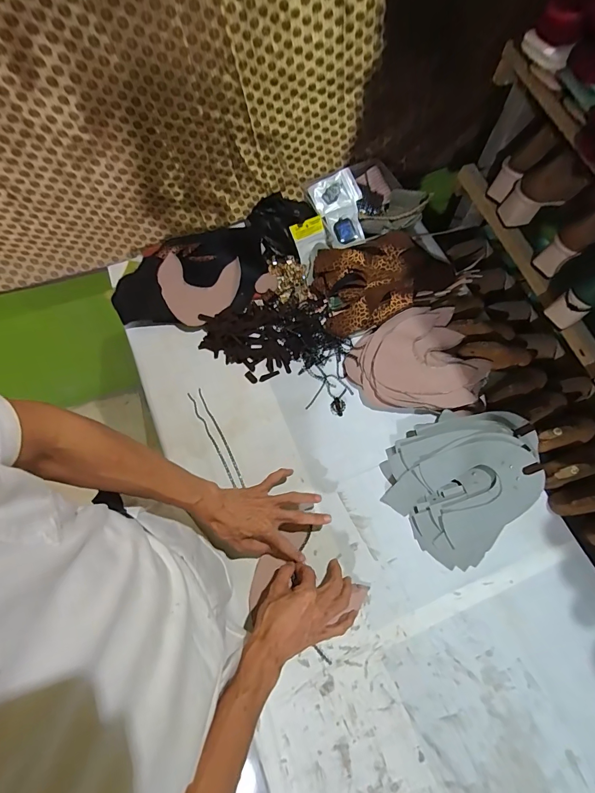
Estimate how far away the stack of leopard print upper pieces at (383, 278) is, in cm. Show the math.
Endpoints: (327, 328), (453, 269)
Physical size ≈ 27.5 cm
Apparent size = √((453 - 327)² + (328 - 269)²) = 139 px
Focal length ≈ 370 px
Depth = focal length × physical size / apparent size = 370 × 27.5 / 139 = 73.2 cm
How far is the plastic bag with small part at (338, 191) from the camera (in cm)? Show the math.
Endpoints: (312, 204), (357, 183)
Physical size ≈ 10.6 cm
Apparent size = √((357 - 312)² + (204 - 183)²) = 50 px
Depth = focal length × physical size / apparent size = 370 × 10.6 / 50 = 78.4 cm
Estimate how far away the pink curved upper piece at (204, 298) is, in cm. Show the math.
Endpoints: (157, 278), (241, 278)
Physical size ≈ 16.9 cm
Apparent size = 241 - 157 = 84 px
Depth = focal length × physical size / apparent size = 370 × 16.9 / 84 = 74.4 cm
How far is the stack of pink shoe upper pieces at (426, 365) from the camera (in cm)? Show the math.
Endpoints: (343, 365), (491, 365)
Physical size ≈ 27.7 cm
Apparent size = 491 - 343 = 148 px
Depth = focal length × physical size / apparent size = 370 × 27.7 / 148 = 69.2 cm
